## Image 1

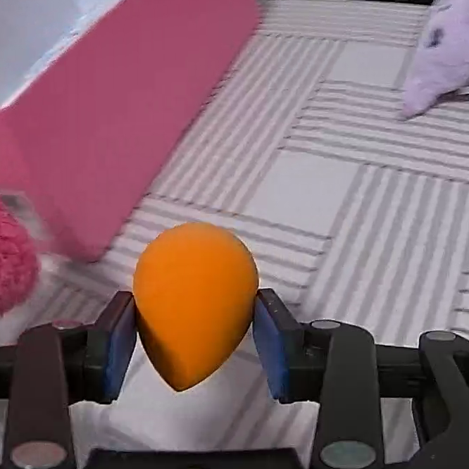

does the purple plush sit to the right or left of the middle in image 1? right
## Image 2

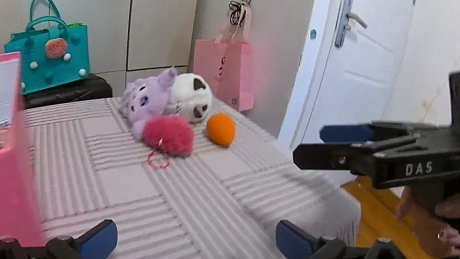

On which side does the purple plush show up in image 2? left
